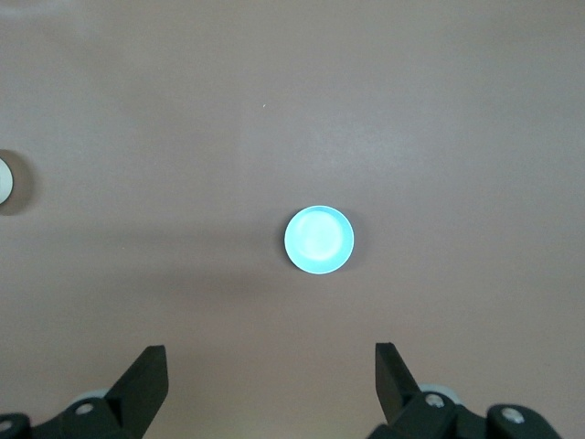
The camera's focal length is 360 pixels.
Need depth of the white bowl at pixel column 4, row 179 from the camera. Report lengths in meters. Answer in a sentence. The white bowl at pixel column 4, row 179 sits 0.63 m from the camera.
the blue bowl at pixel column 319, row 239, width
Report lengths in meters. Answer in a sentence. The width of the blue bowl at pixel column 319, row 239 is 0.12 m.
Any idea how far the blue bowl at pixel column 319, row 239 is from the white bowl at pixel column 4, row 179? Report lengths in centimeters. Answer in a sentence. The white bowl at pixel column 4, row 179 lies at a distance from the blue bowl at pixel column 319, row 239 of about 58 cm.
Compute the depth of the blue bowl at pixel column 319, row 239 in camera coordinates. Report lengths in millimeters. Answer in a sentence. Looking through the camera, the blue bowl at pixel column 319, row 239 is about 654 mm away.
